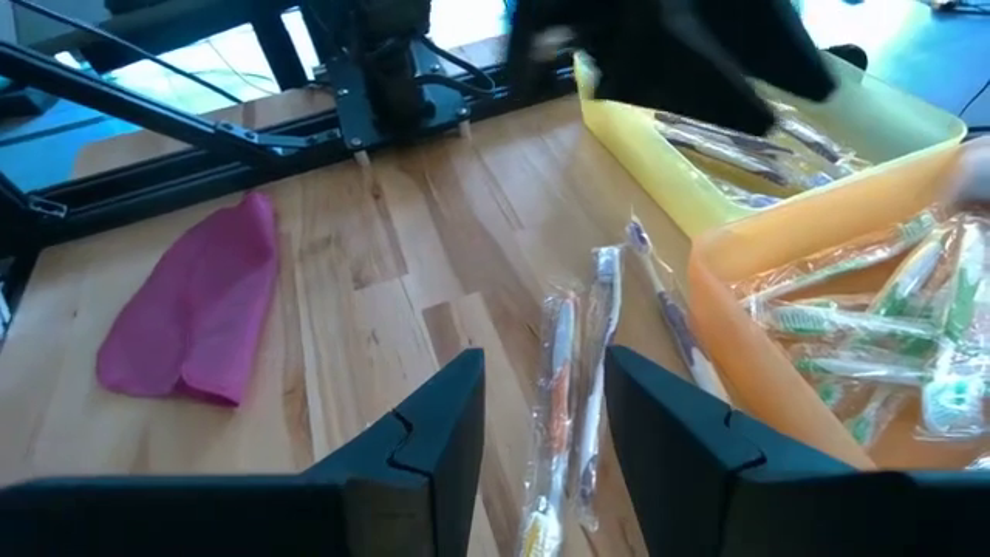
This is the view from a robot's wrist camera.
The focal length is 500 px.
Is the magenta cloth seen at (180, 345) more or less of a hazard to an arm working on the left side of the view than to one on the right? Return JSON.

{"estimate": "more"}

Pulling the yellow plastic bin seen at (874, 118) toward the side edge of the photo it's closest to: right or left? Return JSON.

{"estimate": "right"}

